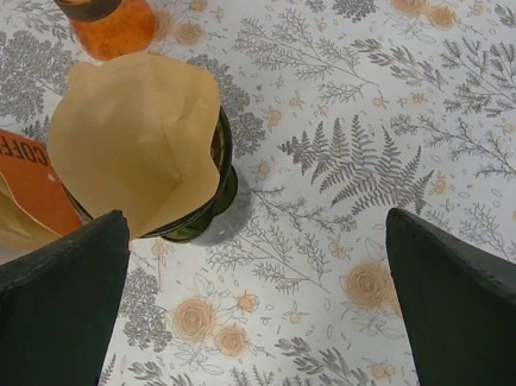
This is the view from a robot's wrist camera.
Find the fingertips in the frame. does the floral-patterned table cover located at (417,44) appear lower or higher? higher
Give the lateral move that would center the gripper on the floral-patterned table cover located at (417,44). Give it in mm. 175 right
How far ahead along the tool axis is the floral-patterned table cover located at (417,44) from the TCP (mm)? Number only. 343
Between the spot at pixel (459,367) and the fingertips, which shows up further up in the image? the fingertips
